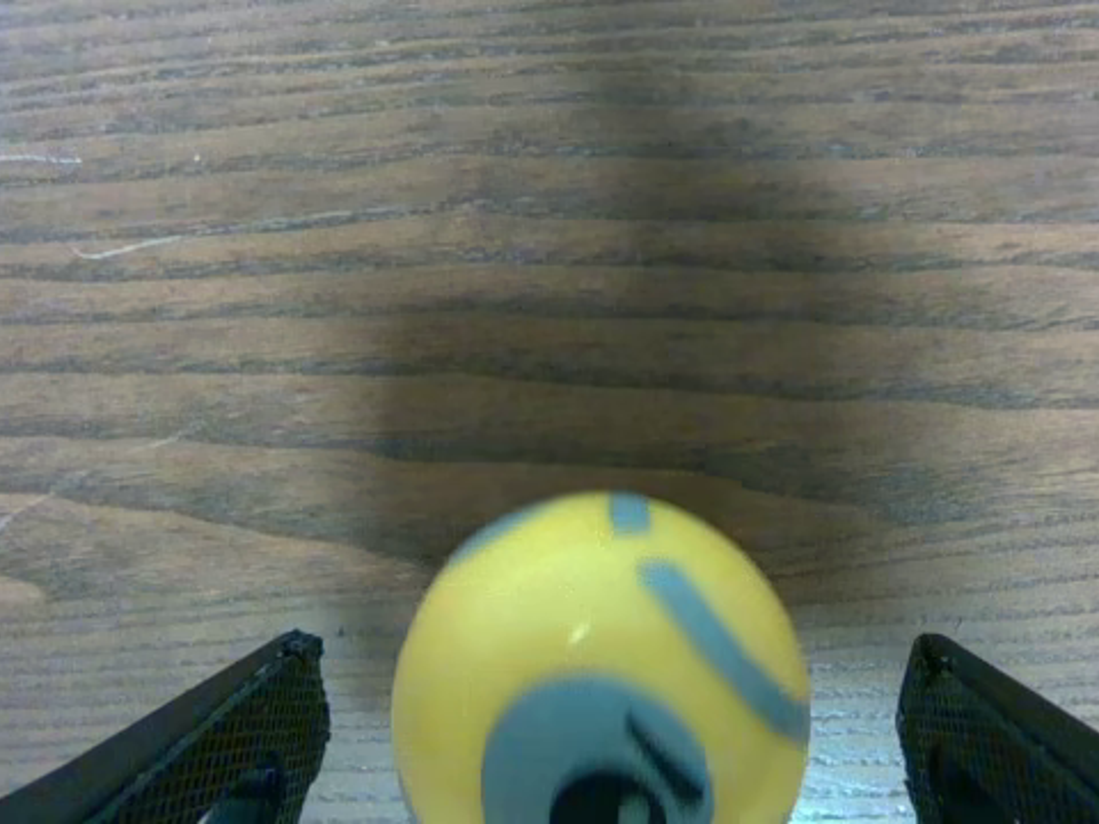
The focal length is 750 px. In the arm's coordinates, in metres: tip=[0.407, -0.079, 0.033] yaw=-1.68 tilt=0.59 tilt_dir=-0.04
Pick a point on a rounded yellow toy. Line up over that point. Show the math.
Rounded yellow toy: at (603, 683)
Where the gripper would land: (593, 677)
Gap right in the image ~ 0.002 m
Gap up in the image ~ 0.002 m
Image right, in the arm's axes = (cos(yaw), sin(yaw)) = (cos(-1.68), sin(-1.68)) = (-0.109, -0.994)
Image up, in the arm's axes = (-sin(yaw), cos(yaw)) = (0.994, -0.109)
Move = gap right * image right + gap up * image up = 0.002 * (-0.109, -0.994) + 0.002 * (0.994, -0.109) = (0.002, -0.002) m
Goal = tip + move = (0.407, -0.079) + (0.002, -0.002) = (0.409, -0.081) m
Length of the move = sqrt(0.002**2 + (-0.002)**2) = 0.003 m
Lined up before moving (within 0.02 m)? 0.003 < 0.02, so yes
